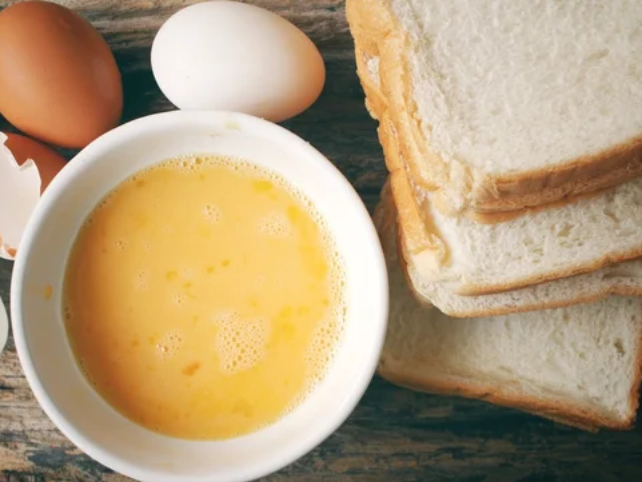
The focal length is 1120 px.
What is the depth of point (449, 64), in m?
0.379
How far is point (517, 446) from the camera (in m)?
0.437
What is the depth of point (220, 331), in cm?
39.5
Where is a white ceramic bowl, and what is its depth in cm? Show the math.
Position in the image: (56, 349)
Edges: (104, 463), (286, 130)
Size in the image = sqrt((286 - 104)**2 + (463 - 130)**2) = 379 px
Physical size ~ 13.0 cm
Depth = focal length * physical size / size in the image = 1120 * 13.0 / 379 = 38.4 cm
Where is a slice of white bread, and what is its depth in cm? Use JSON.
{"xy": [555, 290], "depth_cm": 40.1}
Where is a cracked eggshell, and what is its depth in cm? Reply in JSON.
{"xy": [10, 187], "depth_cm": 40.1}
